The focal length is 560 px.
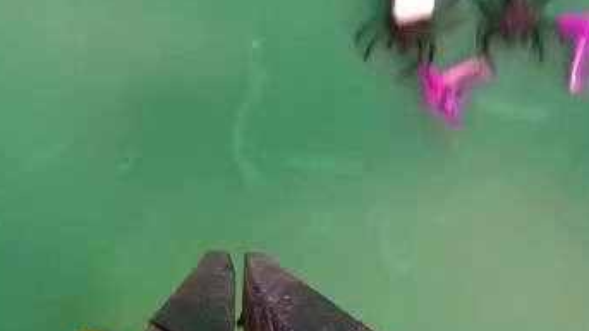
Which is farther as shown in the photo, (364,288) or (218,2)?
(364,288)

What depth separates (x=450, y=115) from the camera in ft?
0.648

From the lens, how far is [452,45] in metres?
0.193

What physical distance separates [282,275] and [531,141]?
0.441 feet

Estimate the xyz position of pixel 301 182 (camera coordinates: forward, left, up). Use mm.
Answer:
(200, -2, -6)

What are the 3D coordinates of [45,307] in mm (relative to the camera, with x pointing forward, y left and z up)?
(206, 98, -57)

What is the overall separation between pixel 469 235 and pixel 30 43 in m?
0.169

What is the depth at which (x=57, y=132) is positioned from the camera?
0.635 feet

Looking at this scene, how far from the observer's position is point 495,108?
19.8 centimetres

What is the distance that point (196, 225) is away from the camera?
20.2 centimetres

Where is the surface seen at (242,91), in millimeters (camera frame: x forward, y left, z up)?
(194, 18, 25)

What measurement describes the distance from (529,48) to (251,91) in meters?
0.089

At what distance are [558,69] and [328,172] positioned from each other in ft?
0.258

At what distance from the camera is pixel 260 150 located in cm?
19.8

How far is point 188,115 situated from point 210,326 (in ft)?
0.429

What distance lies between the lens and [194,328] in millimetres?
71

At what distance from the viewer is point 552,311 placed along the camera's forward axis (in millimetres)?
212

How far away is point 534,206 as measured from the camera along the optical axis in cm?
20.4

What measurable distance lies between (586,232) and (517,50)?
66 mm
